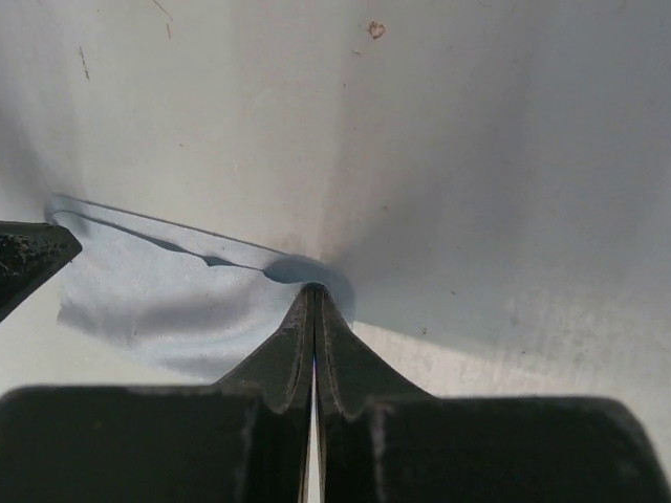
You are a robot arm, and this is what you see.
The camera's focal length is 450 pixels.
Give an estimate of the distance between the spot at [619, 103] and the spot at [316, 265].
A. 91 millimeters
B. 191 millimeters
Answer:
A.
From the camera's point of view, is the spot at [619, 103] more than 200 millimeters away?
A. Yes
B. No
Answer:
B.
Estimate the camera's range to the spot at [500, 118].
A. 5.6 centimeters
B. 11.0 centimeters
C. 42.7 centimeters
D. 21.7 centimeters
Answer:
B.
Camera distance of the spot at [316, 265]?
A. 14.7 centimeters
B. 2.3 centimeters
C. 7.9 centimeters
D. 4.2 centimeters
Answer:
A.
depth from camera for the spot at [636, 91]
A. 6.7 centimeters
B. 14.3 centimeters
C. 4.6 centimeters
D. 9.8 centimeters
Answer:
D.
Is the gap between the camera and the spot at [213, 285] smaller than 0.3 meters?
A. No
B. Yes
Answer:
B.
